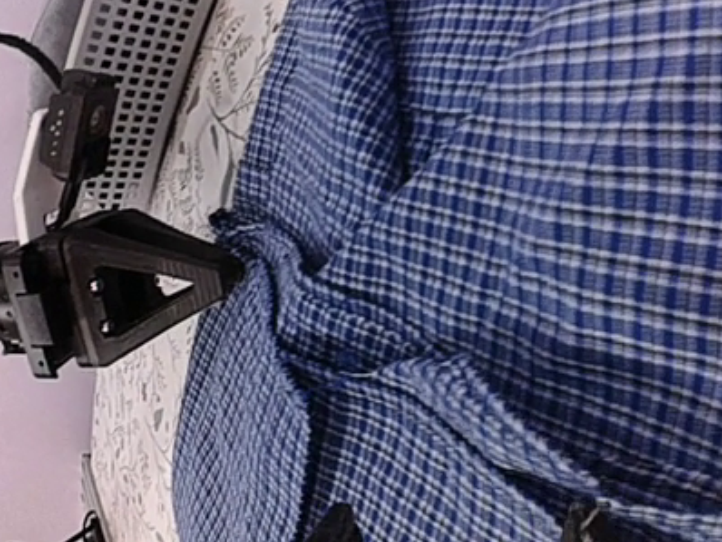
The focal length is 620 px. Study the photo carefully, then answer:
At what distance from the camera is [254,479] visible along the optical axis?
225 mm

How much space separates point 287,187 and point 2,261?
0.143 metres

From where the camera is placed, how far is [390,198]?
7.35 inches

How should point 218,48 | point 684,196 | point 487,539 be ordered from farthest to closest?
point 218,48 > point 487,539 > point 684,196

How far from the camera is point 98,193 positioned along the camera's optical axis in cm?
49.4

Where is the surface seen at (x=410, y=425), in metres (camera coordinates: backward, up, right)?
(-0.177, -0.045, 0.014)

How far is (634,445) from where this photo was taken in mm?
127

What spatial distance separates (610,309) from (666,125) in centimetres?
4.0

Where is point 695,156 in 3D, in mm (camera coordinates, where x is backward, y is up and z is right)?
(-105, 21, 64)

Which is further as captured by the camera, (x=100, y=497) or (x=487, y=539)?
(x=100, y=497)

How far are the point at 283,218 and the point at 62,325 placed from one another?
12.3cm

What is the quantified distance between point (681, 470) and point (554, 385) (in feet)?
0.127

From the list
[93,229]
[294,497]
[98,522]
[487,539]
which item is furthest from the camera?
[98,522]

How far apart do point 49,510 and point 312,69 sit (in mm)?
858

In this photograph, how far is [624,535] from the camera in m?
0.121

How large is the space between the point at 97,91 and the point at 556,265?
245 millimetres

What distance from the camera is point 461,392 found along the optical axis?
5.62 inches

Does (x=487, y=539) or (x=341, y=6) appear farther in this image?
(x=341, y=6)

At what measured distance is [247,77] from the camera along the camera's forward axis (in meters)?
0.371

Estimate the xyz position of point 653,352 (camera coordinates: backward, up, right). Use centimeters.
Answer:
(-11.9, -1.8, 6.1)

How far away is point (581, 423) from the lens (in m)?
0.139

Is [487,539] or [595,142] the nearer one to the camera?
[595,142]

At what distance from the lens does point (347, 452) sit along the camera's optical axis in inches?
7.72
